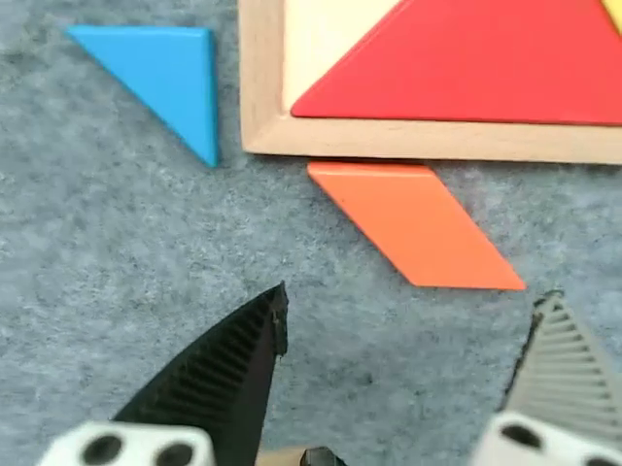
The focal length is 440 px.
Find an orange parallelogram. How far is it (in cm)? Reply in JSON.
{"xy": [413, 223], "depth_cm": 12.3}
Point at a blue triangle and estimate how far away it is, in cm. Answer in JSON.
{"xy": [160, 79], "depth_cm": 10.8}
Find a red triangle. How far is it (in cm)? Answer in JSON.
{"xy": [476, 63], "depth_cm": 10.5}
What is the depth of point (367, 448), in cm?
17.7
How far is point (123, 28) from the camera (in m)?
0.105
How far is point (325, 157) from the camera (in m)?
0.123
